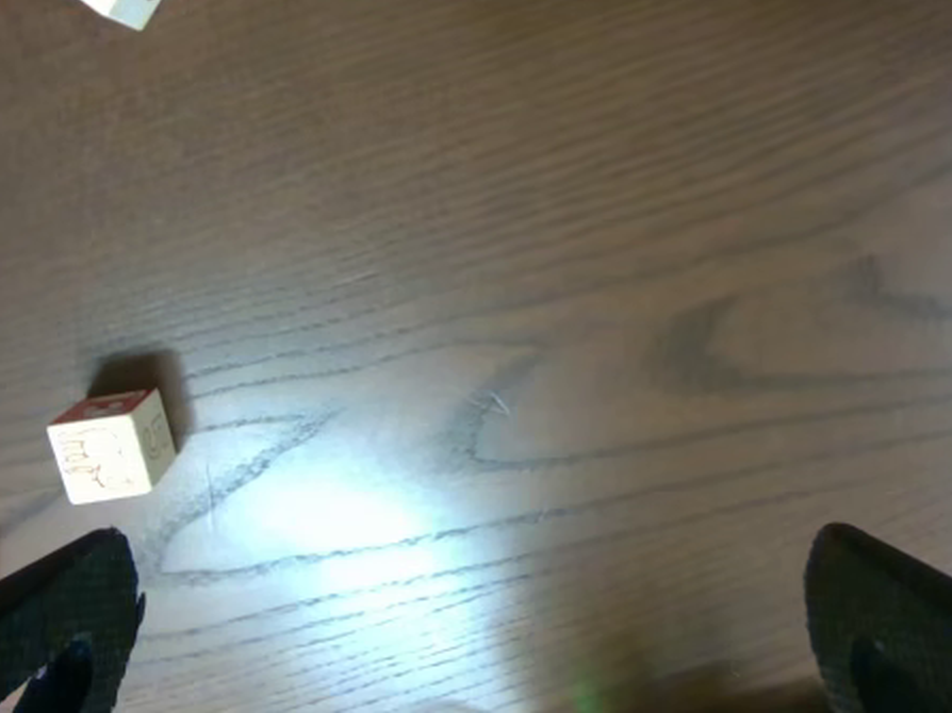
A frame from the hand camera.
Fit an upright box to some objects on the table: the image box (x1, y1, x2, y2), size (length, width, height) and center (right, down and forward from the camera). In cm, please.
- small white cube: [47, 389, 175, 504], [3.4, 3.3, 3.1], [-13.0, 3.0, 25.2] cm

